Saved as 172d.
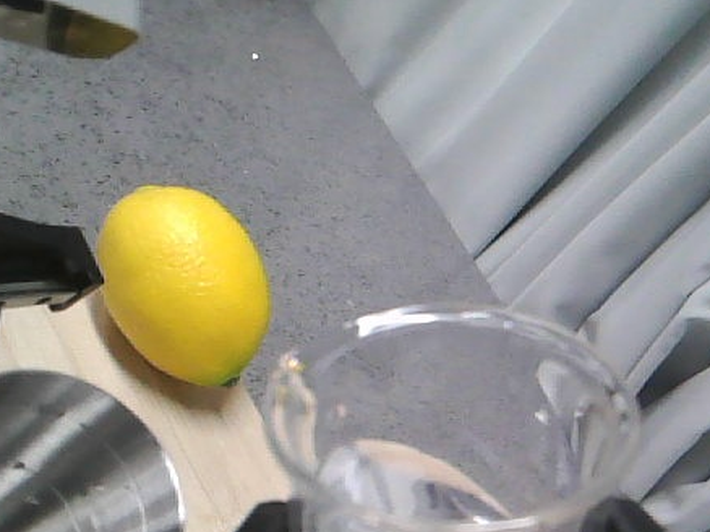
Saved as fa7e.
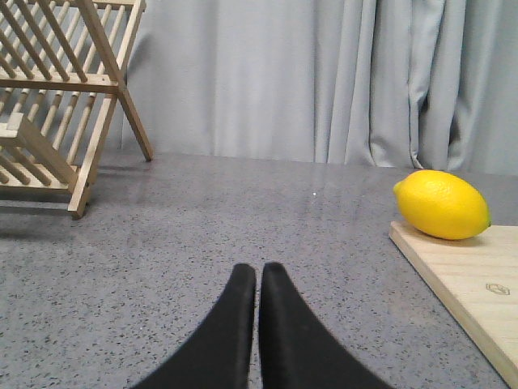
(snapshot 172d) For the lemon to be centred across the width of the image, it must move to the right.
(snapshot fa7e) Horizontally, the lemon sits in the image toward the right.
